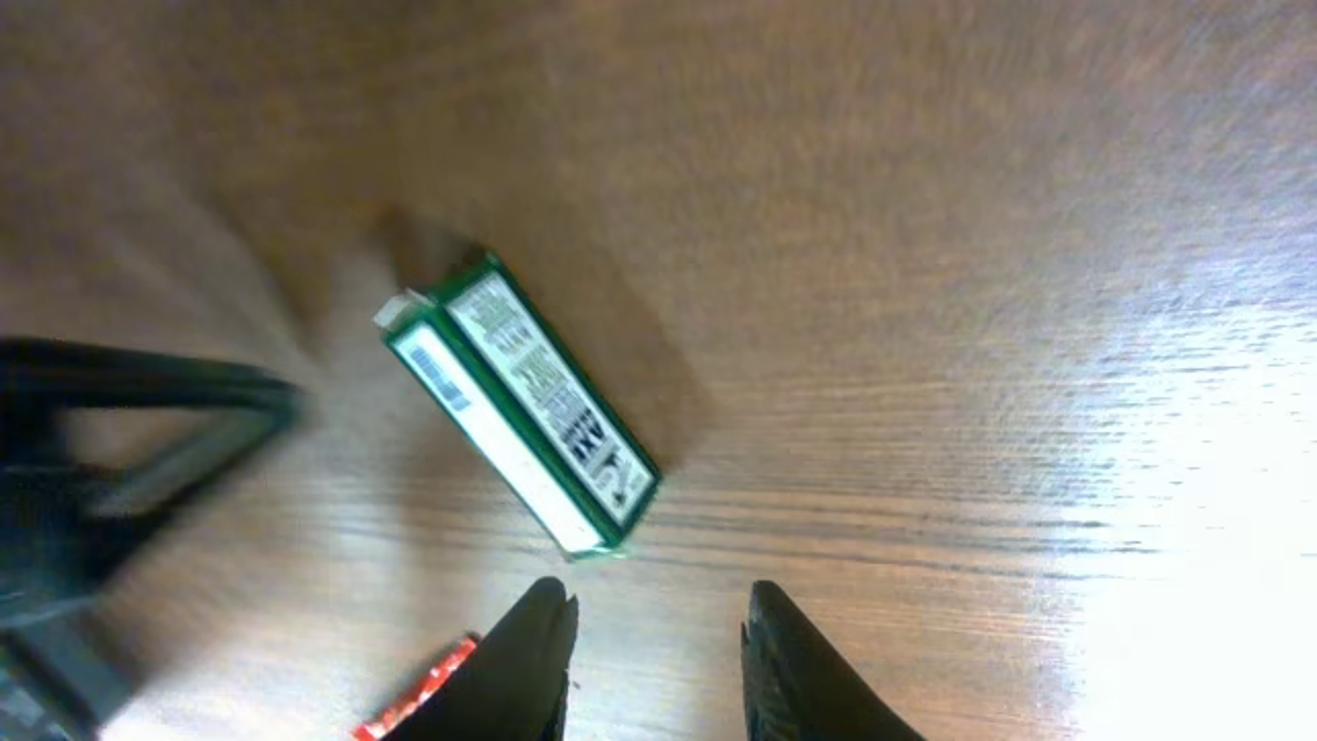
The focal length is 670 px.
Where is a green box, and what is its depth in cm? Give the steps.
Location: (482, 350)
Endpoints: (433, 290), (634, 525)
Span in the image = √((634 − 433)² + (525 − 290)²) = 309 px
Actual span ≈ 9.5 cm
Distance = focal length × actual span ÷ span in the image = 670 × 9.5 ÷ 309 = 20.6 cm
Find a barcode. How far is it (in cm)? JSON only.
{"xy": [426, 367], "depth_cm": 19.1}
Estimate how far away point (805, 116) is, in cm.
16.0
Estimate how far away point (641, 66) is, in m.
0.167
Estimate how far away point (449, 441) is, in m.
0.257
